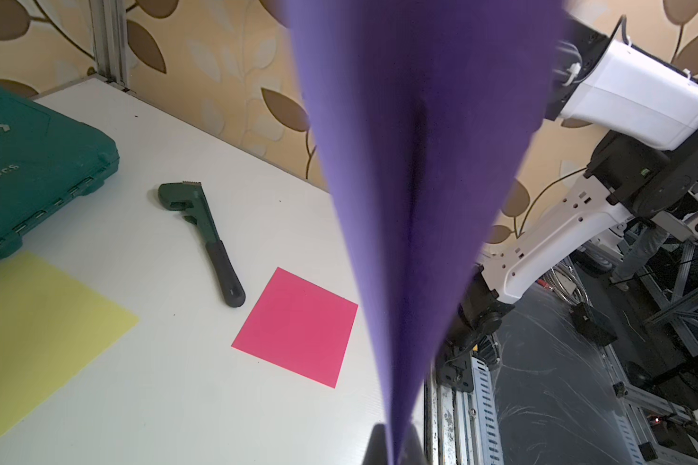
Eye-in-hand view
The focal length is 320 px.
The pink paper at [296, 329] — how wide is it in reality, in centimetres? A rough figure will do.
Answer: 14 centimetres.
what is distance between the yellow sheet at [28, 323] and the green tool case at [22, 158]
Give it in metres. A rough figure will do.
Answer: 0.19 metres.
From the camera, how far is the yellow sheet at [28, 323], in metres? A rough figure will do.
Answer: 0.33 metres.
